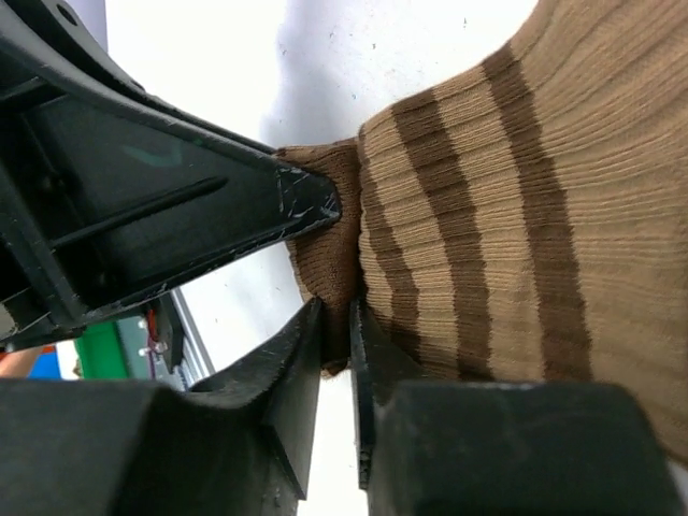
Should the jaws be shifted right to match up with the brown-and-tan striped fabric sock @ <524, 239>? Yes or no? Yes.
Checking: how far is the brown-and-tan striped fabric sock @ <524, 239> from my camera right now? Around 3.6 inches.
